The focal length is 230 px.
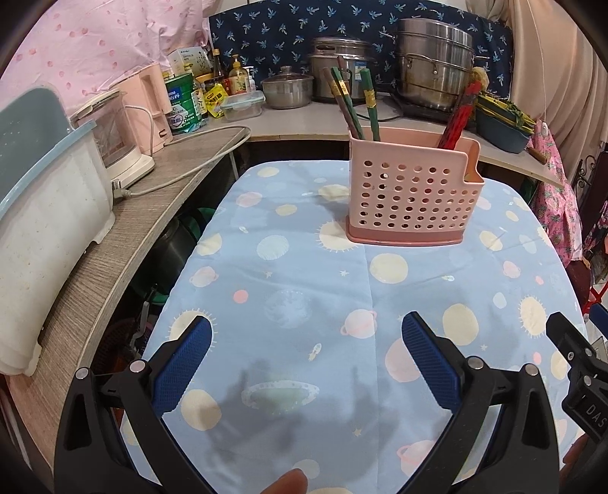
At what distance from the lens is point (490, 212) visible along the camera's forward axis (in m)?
0.342

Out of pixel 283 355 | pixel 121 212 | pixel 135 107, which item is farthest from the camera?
pixel 135 107

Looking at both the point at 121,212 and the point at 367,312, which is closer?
the point at 367,312

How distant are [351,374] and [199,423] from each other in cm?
16.4

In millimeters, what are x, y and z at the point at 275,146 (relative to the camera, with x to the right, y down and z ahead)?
(-78, -263, 575)

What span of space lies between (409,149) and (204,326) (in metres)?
0.236

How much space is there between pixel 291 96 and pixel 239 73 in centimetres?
31.5

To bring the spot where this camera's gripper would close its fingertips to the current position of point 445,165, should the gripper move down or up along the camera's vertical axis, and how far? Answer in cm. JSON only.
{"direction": "up", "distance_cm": 12.5}

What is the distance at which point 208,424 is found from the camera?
6.60 inches

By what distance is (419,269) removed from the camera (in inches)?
10.85

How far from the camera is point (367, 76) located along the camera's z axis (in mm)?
153

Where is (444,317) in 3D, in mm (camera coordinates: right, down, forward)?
(161, 82, 227)

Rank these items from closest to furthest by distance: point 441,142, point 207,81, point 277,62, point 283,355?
point 283,355 < point 441,142 < point 207,81 < point 277,62

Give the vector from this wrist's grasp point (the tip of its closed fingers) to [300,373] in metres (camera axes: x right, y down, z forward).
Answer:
(-0.004, 0.090, 0.075)

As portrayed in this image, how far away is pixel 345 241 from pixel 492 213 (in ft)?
1.013

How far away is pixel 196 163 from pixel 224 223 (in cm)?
15.1

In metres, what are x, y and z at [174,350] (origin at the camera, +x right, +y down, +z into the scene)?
(-0.052, 0.041, 0.076)

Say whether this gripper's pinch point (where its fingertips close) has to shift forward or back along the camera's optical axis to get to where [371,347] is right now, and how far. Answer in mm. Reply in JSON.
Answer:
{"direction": "forward", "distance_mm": 86}

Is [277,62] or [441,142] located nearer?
[441,142]

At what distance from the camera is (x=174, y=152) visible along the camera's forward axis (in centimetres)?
46.7

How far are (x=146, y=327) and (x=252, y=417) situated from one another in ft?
1.332

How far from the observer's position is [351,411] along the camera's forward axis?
175 mm

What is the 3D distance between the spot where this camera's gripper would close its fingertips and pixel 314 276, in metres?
0.154

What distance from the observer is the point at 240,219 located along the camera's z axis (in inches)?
14.57

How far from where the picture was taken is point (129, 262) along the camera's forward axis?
0.783 ft

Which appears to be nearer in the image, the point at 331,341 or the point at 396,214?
the point at 331,341

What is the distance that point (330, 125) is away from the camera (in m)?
0.556
